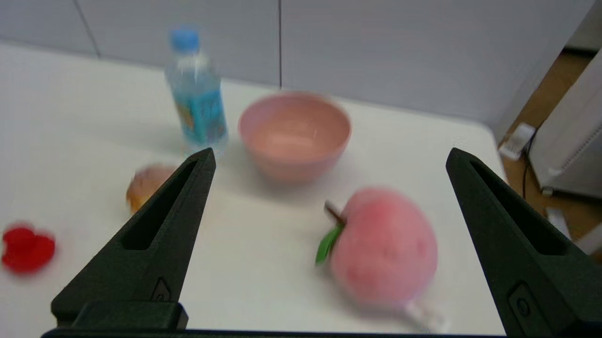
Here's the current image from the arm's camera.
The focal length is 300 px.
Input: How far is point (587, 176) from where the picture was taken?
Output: About 130.5 cm.
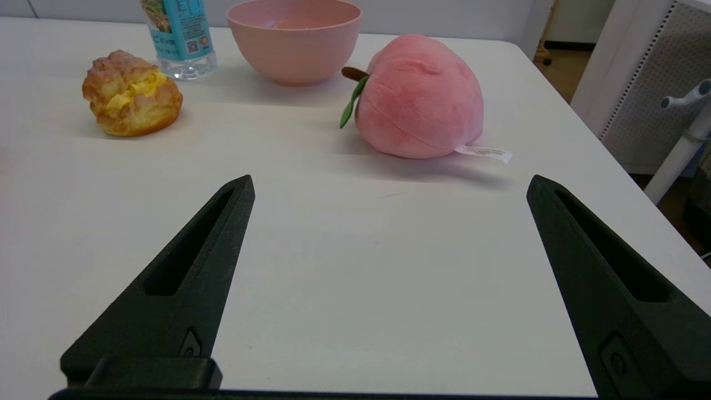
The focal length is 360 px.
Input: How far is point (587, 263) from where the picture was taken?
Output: About 9.0 cm.
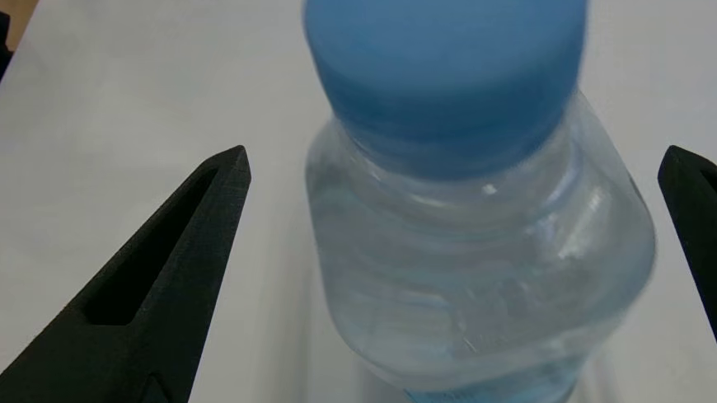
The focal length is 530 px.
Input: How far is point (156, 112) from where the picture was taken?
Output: About 30.8 cm.
